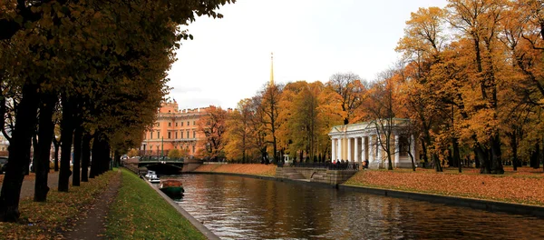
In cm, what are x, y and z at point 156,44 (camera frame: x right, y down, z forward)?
(-241, -158, 938)

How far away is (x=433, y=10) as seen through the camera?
38.2m

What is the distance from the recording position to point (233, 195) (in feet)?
130

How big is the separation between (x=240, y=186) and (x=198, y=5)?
147ft

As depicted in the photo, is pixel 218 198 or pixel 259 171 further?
pixel 259 171

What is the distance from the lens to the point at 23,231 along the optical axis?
10.2 m

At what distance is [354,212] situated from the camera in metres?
27.2

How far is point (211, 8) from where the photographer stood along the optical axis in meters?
8.62

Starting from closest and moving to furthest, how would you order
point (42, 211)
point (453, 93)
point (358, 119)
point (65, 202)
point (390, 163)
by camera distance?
point (42, 211), point (65, 202), point (453, 93), point (390, 163), point (358, 119)

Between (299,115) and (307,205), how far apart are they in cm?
3608

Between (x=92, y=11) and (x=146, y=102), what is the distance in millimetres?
15991

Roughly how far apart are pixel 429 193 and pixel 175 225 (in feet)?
77.6

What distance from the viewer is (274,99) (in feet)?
244

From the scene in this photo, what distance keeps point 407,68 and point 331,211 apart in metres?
21.3

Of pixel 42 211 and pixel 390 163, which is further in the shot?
pixel 390 163

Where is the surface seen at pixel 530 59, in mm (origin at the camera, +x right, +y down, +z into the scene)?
(18444, -4296, 32125)

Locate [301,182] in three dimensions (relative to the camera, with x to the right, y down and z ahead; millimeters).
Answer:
(3640, 7671, 55688)

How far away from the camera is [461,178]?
34312 mm

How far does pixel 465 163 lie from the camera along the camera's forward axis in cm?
7762

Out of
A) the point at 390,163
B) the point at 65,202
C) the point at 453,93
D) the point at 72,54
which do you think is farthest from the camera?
the point at 390,163

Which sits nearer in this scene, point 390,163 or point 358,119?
point 390,163

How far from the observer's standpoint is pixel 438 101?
122 feet

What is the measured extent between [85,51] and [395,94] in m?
37.7
